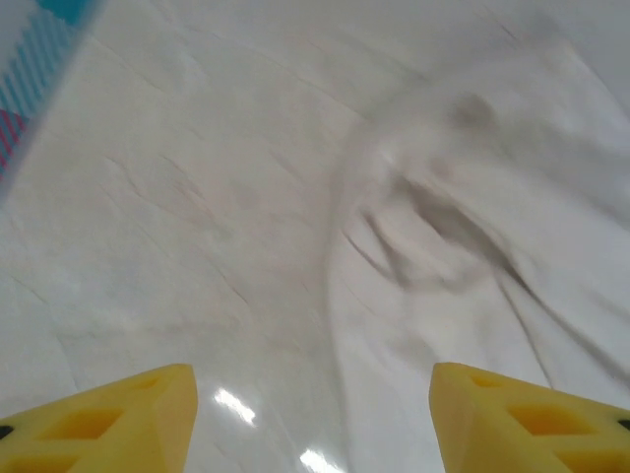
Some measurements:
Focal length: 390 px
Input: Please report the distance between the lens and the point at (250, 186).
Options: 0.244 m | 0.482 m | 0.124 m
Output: 0.244 m
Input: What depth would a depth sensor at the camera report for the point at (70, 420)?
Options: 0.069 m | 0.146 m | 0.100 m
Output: 0.069 m
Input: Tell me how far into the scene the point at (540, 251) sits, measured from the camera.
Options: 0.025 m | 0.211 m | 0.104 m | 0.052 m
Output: 0.211 m
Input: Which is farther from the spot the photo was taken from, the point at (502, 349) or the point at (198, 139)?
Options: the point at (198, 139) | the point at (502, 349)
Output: the point at (198, 139)
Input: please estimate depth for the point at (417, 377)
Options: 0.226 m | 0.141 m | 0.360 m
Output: 0.226 m
